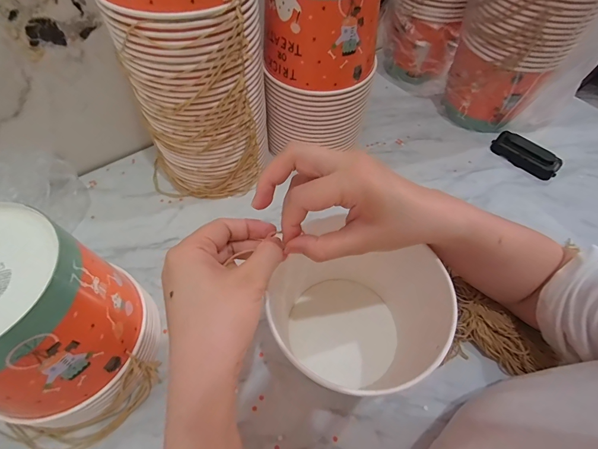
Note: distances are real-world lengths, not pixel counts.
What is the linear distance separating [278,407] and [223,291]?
21.7cm

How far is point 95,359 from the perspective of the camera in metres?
0.292

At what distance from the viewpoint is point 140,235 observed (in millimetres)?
475

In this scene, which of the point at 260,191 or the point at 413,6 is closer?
the point at 260,191

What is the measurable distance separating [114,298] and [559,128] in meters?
0.767

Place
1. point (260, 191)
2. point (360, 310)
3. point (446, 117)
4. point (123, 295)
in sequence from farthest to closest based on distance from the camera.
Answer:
1. point (446, 117)
2. point (360, 310)
3. point (123, 295)
4. point (260, 191)

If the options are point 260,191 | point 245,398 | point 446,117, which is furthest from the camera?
point 446,117

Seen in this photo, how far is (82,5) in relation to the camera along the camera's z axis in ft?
1.278

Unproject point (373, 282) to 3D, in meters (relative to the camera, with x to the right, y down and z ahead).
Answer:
(0.096, 0.074, 0.430)

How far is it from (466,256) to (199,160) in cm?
34.2

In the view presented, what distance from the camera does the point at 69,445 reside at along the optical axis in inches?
13.10

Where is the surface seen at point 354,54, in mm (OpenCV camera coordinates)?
(68, -206, 408)

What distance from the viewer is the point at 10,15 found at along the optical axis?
1.180ft

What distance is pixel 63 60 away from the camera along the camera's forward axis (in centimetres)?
41.6

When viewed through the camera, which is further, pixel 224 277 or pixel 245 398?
pixel 245 398

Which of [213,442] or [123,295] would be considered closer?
[213,442]

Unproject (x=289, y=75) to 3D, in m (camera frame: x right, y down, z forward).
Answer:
(-0.012, -0.190, 0.426)

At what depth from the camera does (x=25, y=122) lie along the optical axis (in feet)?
1.432

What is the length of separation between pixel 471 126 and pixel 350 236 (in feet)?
1.606

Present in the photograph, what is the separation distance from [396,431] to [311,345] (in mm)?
123

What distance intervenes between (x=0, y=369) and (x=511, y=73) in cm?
67.5

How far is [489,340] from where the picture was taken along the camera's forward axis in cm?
38.8

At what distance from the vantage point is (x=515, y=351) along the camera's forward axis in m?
0.383
